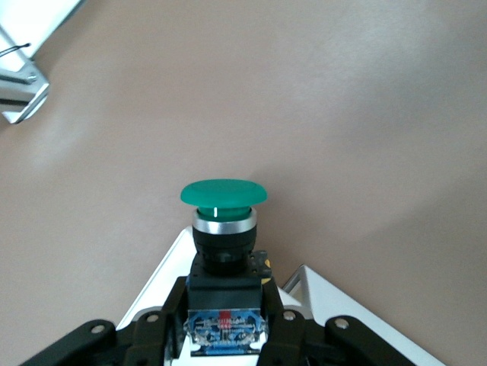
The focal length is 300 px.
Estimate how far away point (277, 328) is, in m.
0.108
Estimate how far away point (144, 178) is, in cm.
39.9
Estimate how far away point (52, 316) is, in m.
0.464
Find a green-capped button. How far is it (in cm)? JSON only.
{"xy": [222, 200], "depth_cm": 12.4}
